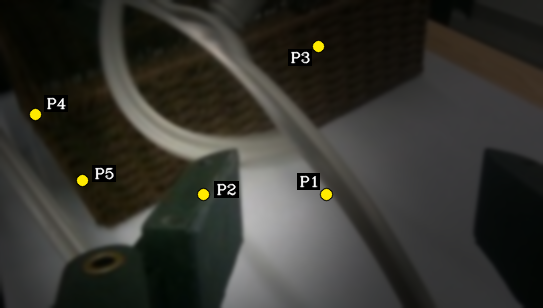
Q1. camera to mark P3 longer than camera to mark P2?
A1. Yes.

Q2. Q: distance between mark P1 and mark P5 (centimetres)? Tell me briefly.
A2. The 3D distance between mark P1 and mark P5 comes to 19.3 cm.

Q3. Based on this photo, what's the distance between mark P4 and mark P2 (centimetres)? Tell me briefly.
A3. The estimated distance from mark P2 to mark P4 is 27.2 cm.

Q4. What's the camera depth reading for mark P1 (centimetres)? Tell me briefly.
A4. Measured from the camera, mark P1 is 36.8 cm away.

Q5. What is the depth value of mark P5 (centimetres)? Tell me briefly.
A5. Mark P5 appears at a camera distance of 33.4 cm.

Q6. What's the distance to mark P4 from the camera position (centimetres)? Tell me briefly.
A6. Mark P4 has a depth from the camera of 30.8 cm.

